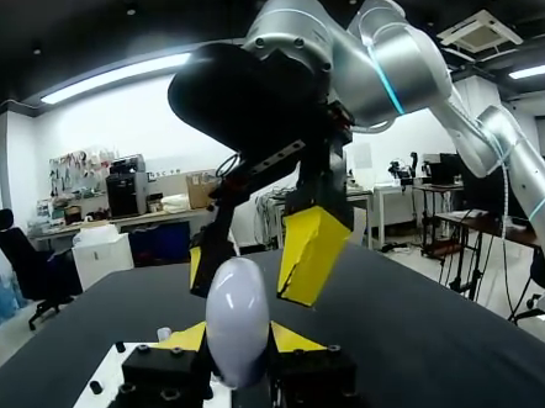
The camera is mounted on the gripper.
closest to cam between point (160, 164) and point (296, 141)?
point (296, 141)
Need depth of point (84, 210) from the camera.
about 272 centimetres
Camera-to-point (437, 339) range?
about 23 centimetres
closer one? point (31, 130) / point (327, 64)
point (327, 64)
